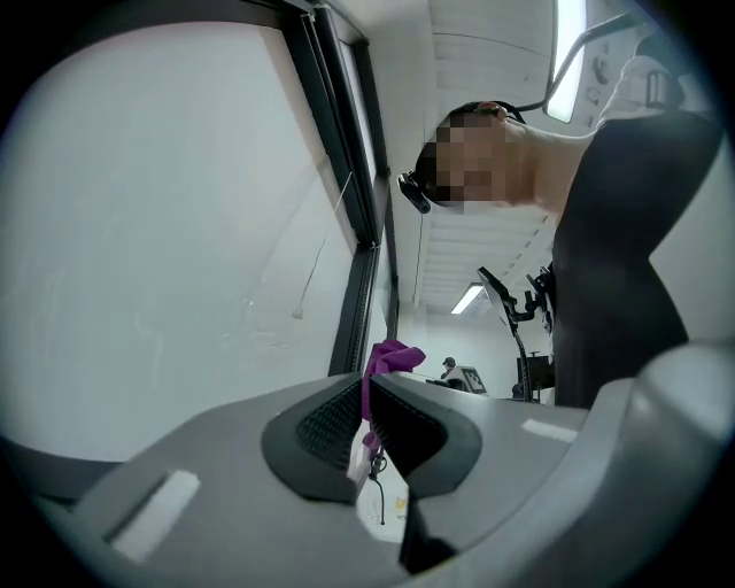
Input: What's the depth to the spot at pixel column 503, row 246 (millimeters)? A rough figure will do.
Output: 2067
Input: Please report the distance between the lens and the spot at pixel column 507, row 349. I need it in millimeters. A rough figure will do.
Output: 3458
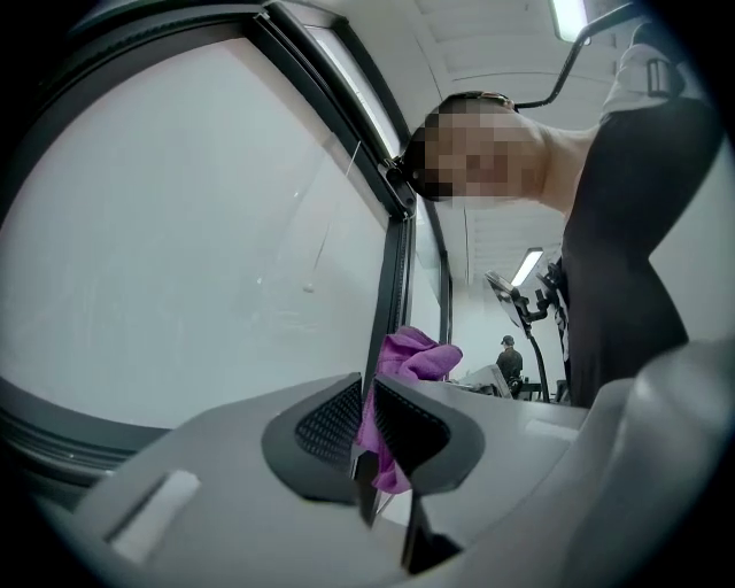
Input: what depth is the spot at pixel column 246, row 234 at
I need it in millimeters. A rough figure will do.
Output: 246
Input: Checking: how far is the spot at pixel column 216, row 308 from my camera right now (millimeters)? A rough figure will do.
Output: 205
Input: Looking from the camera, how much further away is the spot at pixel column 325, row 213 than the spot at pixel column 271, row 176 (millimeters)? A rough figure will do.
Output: 136
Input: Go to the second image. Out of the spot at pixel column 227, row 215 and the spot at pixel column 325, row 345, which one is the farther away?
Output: spot at pixel column 325, row 345
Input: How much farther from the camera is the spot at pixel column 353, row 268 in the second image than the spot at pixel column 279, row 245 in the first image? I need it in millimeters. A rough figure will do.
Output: 188
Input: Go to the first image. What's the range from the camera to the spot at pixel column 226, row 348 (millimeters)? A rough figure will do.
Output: 212
